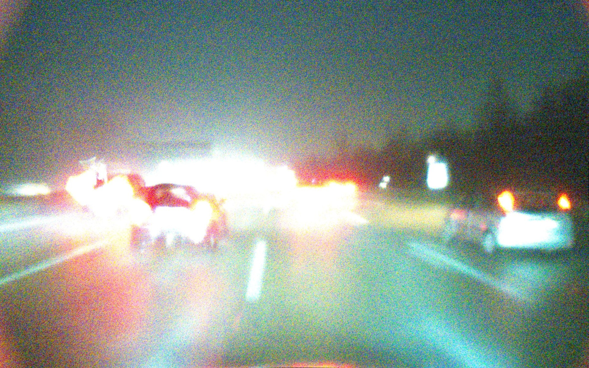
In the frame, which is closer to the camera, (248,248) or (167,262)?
(167,262)

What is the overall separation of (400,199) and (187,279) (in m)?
42.9

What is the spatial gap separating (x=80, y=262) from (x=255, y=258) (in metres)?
3.23

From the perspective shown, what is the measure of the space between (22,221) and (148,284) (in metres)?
11.9

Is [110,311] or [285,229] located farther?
[285,229]

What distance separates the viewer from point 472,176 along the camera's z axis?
47364 millimetres

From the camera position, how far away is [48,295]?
6.56 metres

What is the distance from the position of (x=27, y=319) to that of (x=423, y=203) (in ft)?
149

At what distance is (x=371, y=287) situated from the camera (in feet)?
23.8

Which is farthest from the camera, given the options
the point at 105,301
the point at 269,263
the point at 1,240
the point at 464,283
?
the point at 1,240

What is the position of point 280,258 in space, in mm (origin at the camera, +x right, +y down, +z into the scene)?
(-376, 1470, 9879)

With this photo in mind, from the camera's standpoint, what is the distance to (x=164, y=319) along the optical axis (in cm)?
556

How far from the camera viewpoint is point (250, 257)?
9918 millimetres

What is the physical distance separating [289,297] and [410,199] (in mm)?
43438

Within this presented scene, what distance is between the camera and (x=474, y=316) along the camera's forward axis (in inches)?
229

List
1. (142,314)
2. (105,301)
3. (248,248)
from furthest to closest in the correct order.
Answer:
(248,248) > (105,301) > (142,314)

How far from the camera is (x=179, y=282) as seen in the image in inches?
290

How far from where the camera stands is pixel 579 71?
34854 mm

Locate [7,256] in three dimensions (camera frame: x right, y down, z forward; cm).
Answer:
(-572, 141, 971)

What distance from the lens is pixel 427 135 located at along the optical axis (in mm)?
48142

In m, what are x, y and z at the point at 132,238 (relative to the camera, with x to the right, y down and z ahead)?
(-2.86, 0.93, 8.47)

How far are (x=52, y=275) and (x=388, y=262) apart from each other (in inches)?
229

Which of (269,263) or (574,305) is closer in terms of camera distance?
(574,305)
